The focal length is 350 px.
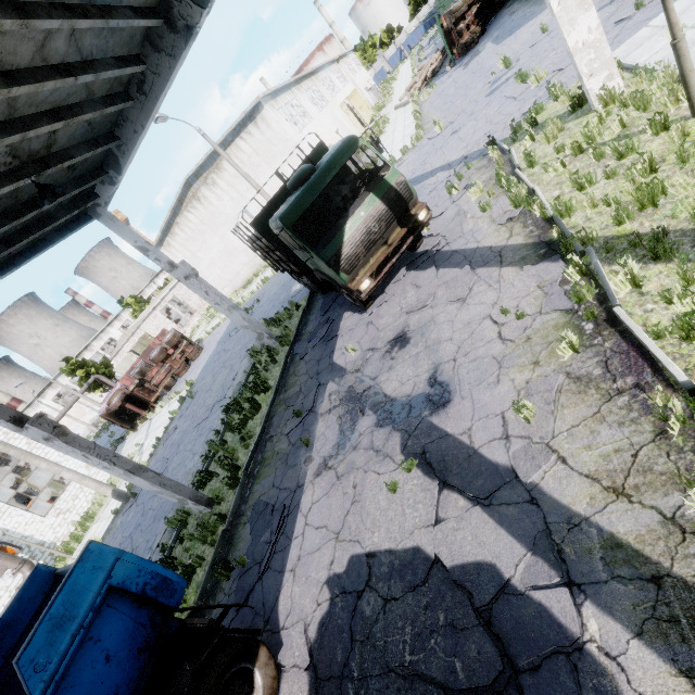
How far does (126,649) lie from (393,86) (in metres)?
65.4

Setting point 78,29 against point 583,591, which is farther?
point 78,29

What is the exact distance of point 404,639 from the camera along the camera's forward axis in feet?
13.6

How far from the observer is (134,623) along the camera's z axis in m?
4.22

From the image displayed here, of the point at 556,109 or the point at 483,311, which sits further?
the point at 556,109

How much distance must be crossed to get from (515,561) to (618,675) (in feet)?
3.60

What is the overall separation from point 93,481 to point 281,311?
1161cm

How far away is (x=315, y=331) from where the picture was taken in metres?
12.5

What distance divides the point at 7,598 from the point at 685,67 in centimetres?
3181

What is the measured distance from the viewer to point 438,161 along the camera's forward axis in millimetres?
14547

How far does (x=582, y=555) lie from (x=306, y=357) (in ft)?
30.2

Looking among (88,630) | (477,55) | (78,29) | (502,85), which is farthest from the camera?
(477,55)

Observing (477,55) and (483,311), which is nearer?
(483,311)

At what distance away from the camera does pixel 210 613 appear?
7.09 meters

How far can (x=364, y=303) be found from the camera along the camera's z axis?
10.0 metres

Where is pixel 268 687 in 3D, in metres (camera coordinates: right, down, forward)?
(-1.09, 4.71, 4.81)

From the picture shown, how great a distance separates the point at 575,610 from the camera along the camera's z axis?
128 inches

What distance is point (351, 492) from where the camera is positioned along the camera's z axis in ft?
20.7

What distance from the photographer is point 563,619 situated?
3248 millimetres

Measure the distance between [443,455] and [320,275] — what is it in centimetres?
621

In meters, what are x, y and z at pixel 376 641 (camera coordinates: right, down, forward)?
(0.36, 3.70, 4.38)

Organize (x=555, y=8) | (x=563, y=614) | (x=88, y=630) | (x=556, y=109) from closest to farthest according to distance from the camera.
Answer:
(x=563, y=614) → (x=88, y=630) → (x=555, y=8) → (x=556, y=109)

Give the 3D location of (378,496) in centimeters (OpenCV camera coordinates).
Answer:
(51, 246, 573)
